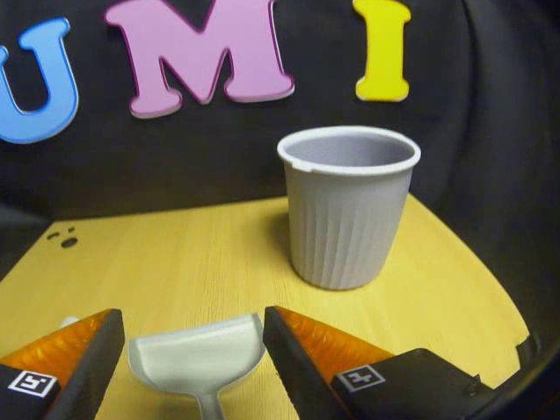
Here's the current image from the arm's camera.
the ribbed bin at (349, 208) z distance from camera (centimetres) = 37
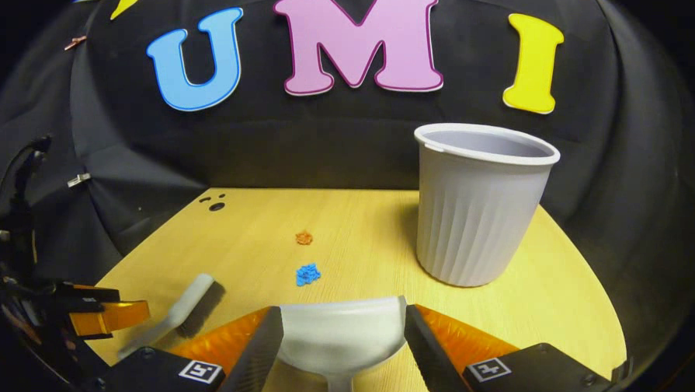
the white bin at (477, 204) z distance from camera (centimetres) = 29
